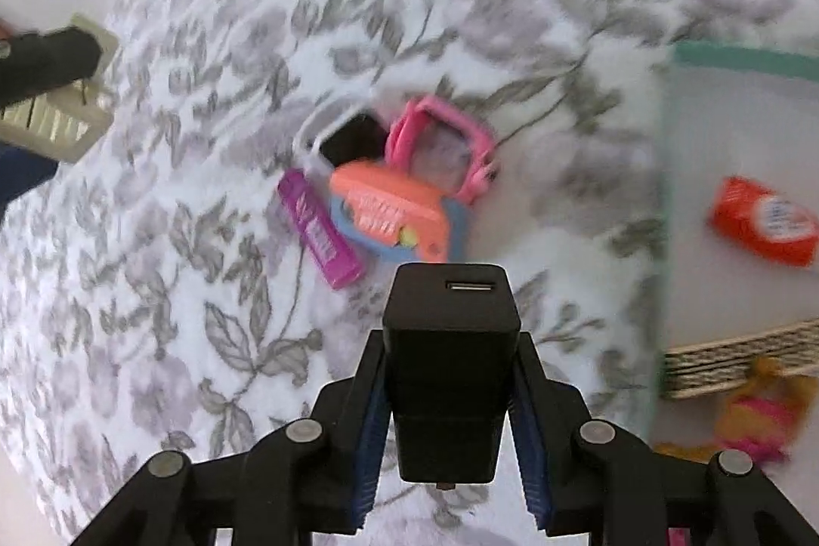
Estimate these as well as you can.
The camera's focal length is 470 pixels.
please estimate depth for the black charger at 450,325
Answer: The depth is 101 millimeters.
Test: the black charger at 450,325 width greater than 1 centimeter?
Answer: yes
